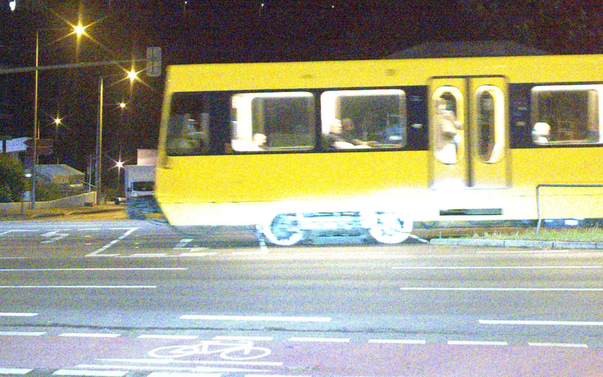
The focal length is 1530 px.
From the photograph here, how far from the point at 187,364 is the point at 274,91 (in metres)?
16.5

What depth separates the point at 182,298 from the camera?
59.0ft

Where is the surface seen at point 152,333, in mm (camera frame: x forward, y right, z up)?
(14439, -1402, -1360)

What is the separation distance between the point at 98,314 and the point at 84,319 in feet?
1.66

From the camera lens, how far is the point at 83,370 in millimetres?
11712

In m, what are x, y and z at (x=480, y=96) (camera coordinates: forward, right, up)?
(28.06, 3.30, 1.67)

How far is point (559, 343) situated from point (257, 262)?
10817 millimetres

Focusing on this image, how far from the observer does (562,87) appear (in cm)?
2790

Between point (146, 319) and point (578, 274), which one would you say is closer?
point (146, 319)

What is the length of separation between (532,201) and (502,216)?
1.99 ft

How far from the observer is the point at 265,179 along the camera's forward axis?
28.4 metres

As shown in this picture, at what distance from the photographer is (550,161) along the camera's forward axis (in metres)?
27.8

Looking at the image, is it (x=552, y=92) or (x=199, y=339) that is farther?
(x=552, y=92)

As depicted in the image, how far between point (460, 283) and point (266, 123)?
29.6 ft

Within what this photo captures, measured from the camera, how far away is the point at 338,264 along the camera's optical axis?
2343cm

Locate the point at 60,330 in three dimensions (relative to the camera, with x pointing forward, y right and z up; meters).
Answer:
(14.67, -2.30, -1.35)

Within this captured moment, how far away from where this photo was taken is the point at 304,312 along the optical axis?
1651 cm

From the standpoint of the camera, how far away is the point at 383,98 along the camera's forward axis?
92.1ft

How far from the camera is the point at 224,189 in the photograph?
2843cm

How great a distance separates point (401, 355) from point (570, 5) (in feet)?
137

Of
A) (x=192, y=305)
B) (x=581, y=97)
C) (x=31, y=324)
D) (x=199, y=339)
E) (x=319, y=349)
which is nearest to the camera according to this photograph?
(x=319, y=349)

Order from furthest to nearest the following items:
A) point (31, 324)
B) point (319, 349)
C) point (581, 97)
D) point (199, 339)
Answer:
point (581, 97) > point (31, 324) > point (199, 339) > point (319, 349)

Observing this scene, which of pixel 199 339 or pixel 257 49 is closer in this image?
pixel 199 339
